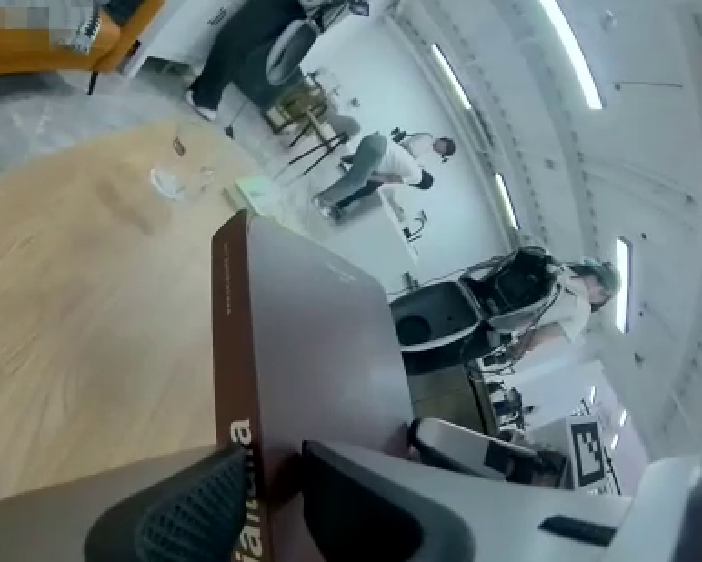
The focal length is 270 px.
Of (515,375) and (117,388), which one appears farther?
(515,375)

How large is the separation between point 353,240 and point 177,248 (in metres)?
2.76

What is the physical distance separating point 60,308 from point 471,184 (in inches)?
261.49

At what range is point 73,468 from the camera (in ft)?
0.37

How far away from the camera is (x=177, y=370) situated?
252 mm

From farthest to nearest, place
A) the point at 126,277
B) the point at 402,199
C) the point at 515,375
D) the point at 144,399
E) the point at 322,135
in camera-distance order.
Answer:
the point at 402,199, the point at 515,375, the point at 322,135, the point at 126,277, the point at 144,399

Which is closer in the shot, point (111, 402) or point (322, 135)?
point (111, 402)

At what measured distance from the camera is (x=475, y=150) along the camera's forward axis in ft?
17.66

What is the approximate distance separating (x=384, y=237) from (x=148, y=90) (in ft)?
8.10

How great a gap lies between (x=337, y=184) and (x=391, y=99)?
11.885 ft

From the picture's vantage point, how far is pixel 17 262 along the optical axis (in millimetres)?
132

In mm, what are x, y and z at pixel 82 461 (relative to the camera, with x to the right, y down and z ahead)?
(-205, 145, 123)

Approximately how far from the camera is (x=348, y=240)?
3.05 meters

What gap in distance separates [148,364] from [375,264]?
3.02 metres

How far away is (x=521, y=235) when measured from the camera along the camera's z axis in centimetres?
556.0

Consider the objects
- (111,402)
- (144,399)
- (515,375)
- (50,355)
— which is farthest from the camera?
(515,375)

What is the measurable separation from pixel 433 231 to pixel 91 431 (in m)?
6.65

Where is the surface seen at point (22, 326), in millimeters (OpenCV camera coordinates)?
(-263, 31, 122)

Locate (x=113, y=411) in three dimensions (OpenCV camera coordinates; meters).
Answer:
(-0.205, 0.117, 0.168)

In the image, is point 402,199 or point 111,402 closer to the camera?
point 111,402

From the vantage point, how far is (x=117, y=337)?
203mm

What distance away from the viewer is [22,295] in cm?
12.9

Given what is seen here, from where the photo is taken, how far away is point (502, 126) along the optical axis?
4.30m
